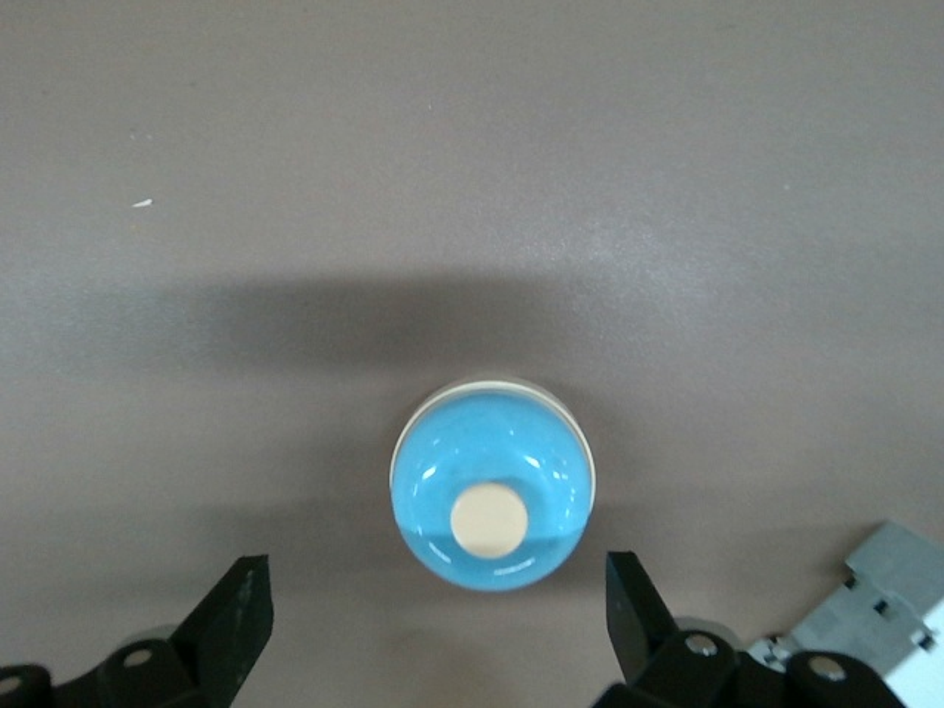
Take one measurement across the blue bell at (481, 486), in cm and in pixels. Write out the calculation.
True size ≈ 5.6 cm
Opposite edges: (391, 486), (593, 486)
Size in pixels = 593 − 391 = 202 px
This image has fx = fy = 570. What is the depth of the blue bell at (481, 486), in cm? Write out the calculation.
Depth = focal length × true size / size in pixels = 570 × 5.6 / 202 = 15.8 cm
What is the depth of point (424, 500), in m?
0.151
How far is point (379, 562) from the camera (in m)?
0.191
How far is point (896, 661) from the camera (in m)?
0.153
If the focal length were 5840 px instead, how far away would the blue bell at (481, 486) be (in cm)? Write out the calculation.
Depth = focal length × true size / size in pixels = 5840 × 5.6 / 202 = 161.9 cm
